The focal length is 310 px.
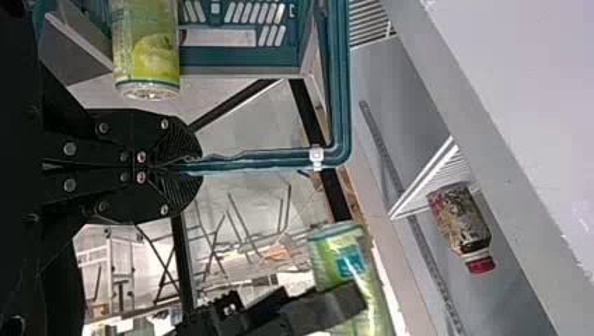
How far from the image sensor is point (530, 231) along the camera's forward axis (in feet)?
0.50

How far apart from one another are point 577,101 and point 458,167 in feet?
0.73

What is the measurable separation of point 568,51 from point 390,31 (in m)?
0.61

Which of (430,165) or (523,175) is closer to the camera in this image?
(523,175)

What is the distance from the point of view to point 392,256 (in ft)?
2.01

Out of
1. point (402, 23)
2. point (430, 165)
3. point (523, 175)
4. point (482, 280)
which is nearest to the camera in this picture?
point (523, 175)

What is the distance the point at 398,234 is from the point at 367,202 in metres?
0.09

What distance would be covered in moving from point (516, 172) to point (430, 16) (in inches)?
4.13

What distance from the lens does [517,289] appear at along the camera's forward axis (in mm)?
545

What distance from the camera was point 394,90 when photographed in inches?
27.44

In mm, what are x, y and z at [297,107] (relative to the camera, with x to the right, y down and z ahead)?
(1, -151, 769)

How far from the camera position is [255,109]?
84.3cm

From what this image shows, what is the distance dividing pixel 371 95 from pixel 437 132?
171mm

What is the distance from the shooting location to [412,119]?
66.4cm

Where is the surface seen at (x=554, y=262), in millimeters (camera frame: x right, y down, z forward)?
(122, 46, 143)

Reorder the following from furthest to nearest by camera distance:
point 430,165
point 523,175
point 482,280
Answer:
point 482,280 → point 430,165 → point 523,175

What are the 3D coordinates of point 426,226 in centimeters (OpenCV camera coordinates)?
(26.1, 12.0, 61.0)

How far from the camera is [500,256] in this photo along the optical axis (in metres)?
0.57

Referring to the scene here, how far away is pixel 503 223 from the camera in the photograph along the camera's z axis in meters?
0.17

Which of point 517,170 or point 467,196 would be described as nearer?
point 517,170

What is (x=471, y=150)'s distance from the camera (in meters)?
0.18

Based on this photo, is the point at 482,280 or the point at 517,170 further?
the point at 482,280

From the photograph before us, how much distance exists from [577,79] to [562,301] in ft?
0.39
